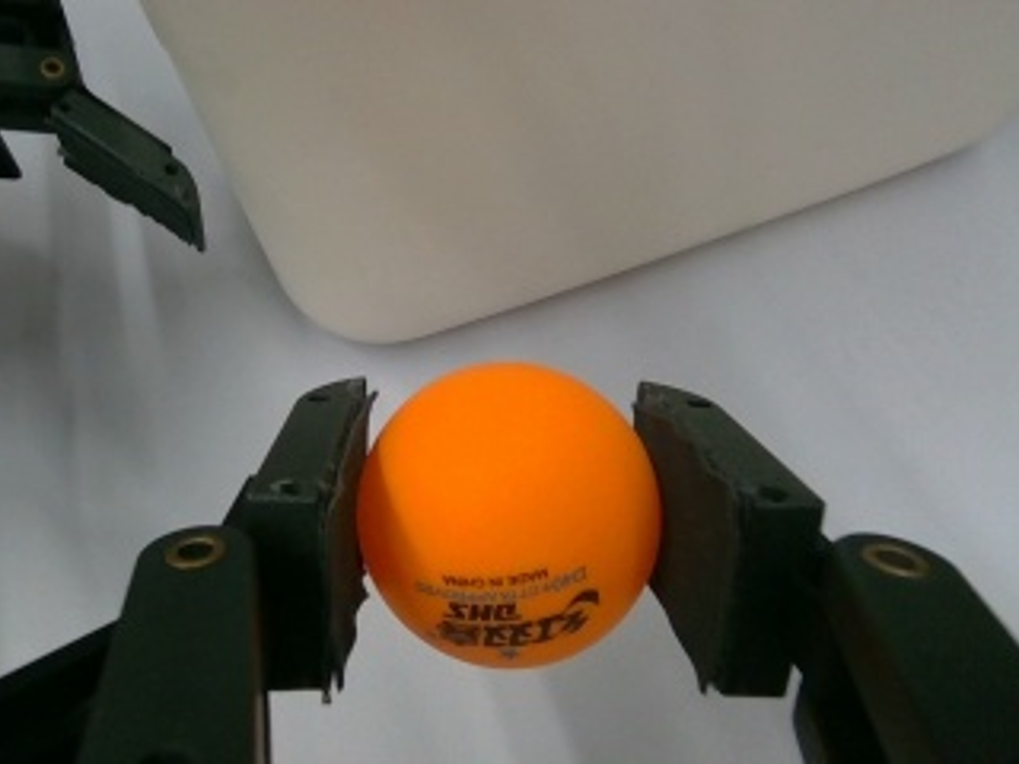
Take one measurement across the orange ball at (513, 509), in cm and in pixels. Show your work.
Actual size ≈ 3.6 cm
Edge pixels: (402, 621), (613, 409)
Apparent size = sqrt((613 - 402)^2 + (621 - 409)^2) = 299 px
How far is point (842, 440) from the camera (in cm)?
18.9
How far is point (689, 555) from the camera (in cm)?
8.0
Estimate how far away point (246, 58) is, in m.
0.116
